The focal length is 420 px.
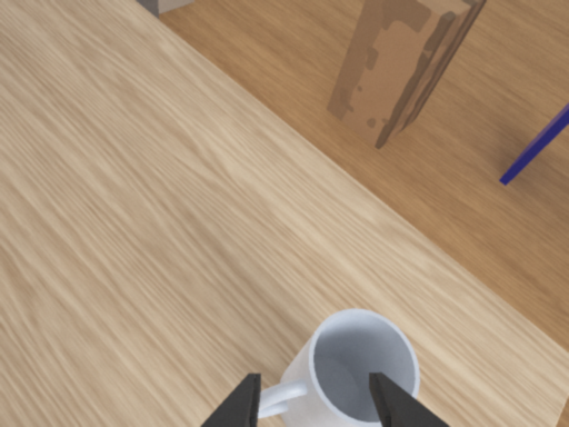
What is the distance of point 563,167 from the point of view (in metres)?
1.885

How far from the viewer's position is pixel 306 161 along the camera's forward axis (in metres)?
0.507

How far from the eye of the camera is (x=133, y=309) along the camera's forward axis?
14.56 inches

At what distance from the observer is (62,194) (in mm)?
420

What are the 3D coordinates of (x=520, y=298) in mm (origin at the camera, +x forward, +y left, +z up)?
(1440, -808, -291)

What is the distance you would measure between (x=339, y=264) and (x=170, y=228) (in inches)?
6.92

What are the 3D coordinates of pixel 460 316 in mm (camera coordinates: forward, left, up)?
(429, -180, -105)

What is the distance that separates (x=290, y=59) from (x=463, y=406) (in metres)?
1.801

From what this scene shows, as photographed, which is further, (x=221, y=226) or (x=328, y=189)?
(x=328, y=189)

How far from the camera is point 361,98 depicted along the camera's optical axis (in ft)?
5.343

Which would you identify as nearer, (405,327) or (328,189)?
(405,327)

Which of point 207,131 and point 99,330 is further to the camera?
point 207,131

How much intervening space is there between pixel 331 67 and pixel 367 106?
17.45 inches

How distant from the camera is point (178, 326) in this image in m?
0.369

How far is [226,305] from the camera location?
1.274ft

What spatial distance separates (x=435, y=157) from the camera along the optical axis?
1757 mm

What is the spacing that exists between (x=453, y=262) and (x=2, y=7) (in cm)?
65.7
